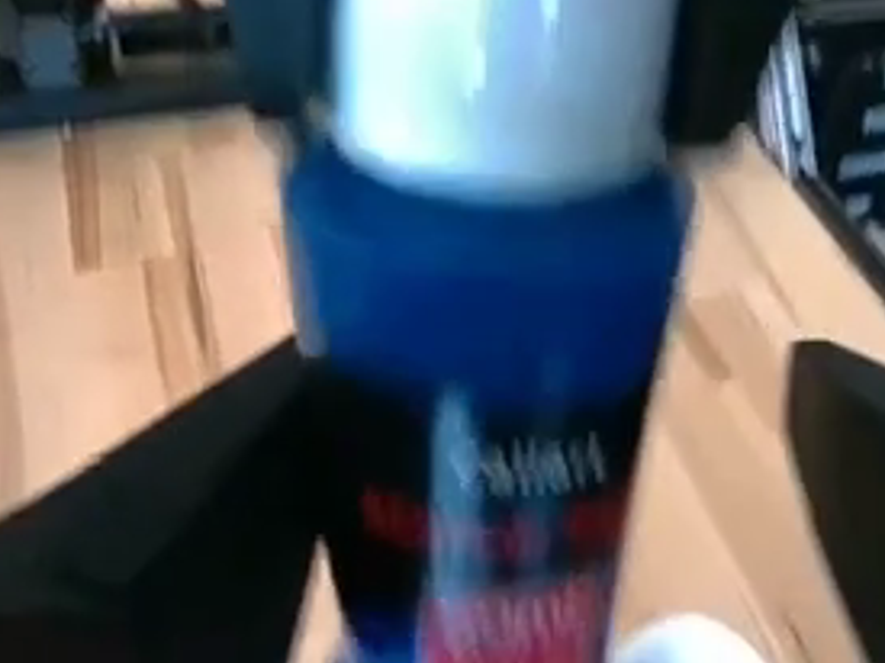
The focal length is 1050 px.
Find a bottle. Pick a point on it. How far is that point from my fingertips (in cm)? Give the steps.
Where the fingertips would meet: at (566, 378), depth ≈ 11.0 cm
Bottle: at (484, 204), depth ≈ 7.1 cm
Ahead = object depth - fingertip depth = 7.1 - 11.0 = -3.9 cm
Right of the fingertips ≈ -0.9 cm
Down from the fingertips ≈ -1.8 cm
Straight-line distance = √(ahead² + right² + down²) = √((-3.9)² + (-0.9)² + (-1.8)²) = 4.4 cm
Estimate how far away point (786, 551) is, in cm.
39.9
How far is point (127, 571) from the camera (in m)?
0.06
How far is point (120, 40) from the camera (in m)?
0.54
